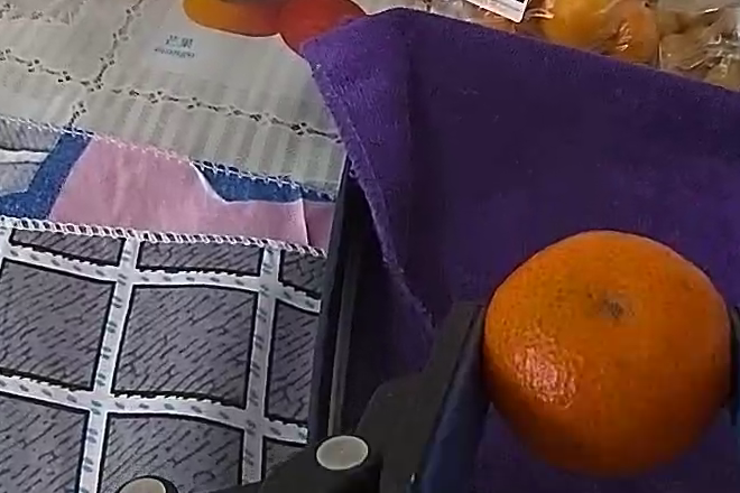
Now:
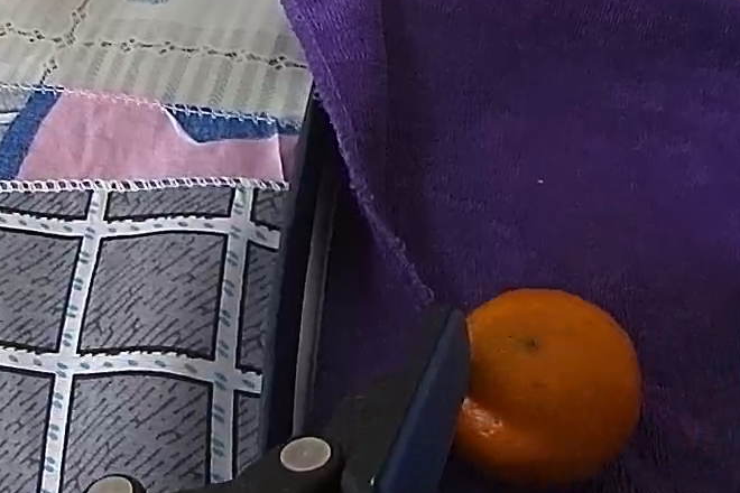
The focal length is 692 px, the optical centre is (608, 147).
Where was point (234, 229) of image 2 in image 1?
[264, 287]
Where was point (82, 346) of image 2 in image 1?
[116, 387]
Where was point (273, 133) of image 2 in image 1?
[297, 198]
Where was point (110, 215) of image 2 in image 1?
[142, 264]
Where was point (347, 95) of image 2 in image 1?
[380, 175]
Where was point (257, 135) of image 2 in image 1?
[282, 198]
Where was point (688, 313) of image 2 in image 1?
hidden
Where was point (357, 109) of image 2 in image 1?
[388, 187]
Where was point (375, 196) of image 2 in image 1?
[403, 270]
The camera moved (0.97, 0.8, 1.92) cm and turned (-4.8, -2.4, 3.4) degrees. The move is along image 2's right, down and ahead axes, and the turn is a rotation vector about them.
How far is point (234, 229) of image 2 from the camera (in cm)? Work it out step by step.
In image 1: (264, 287)
Lens distortion: too large to triangulate
Depth by eye ≈ 15.2 cm
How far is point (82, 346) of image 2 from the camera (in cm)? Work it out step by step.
In image 1: (116, 387)
Lens distortion: too large to triangulate
Depth by eye ≈ 11.8 cm
